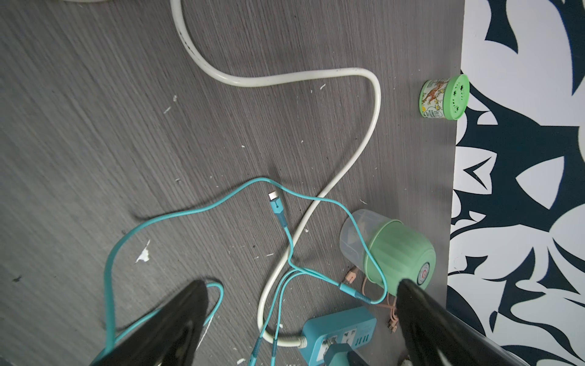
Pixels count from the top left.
Is the mint green grinder at [401, 249] within a radius of 400 mm around the gripper fingertips? Yes or no?
Answer:
yes
